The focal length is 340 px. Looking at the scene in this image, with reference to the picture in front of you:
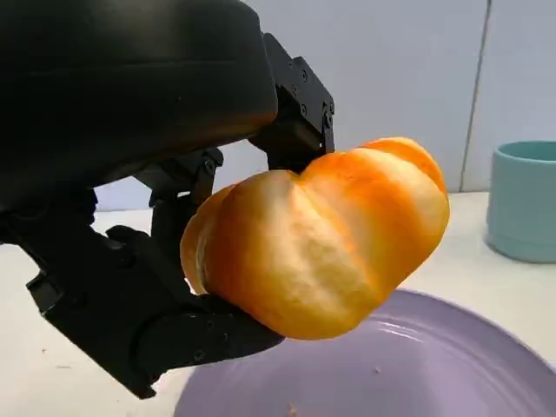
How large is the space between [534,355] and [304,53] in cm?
34.6

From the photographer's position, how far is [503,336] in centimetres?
20.2

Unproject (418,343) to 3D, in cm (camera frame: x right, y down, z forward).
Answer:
(8.9, 8.9, 22.4)

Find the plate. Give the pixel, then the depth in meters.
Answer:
(417, 374), 0.207 meters

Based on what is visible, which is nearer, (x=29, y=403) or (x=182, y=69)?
(x=182, y=69)

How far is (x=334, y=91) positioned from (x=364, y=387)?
1.052 ft

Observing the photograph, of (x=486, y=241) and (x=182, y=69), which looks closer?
(x=182, y=69)

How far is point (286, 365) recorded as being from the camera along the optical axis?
22.0 cm

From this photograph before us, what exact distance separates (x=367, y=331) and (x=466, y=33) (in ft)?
1.10

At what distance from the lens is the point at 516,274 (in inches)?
11.70

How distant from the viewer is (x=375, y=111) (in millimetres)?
415

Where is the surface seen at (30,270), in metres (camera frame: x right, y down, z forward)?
(-0.275, 0.067, 0.370)

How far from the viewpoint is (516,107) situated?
1.314ft

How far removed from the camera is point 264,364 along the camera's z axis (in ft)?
0.72

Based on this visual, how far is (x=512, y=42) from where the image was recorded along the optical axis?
1.202 feet

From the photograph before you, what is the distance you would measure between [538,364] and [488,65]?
1.080ft

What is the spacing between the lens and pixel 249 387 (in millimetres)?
206

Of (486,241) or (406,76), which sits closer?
(486,241)
